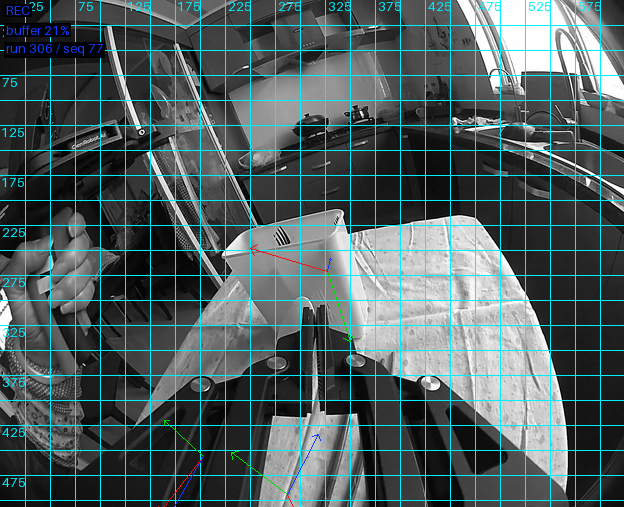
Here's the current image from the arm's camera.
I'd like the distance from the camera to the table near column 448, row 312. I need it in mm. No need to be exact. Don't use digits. two hundred seventy-one millimetres
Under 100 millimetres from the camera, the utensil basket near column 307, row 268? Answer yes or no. no
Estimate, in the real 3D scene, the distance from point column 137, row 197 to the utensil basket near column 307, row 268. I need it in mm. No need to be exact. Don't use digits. three thousand two hundred seventy-eight millimetres
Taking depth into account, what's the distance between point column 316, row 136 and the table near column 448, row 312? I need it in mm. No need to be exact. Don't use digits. one thousand nine hundred forty-two millimetres
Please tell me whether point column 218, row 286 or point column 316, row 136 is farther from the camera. point column 316, row 136
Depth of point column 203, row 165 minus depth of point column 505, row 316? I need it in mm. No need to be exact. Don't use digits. one thousand one hundred seventy-seven millimetres
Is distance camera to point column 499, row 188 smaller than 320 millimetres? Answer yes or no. no
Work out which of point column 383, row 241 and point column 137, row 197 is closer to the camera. point column 383, row 241
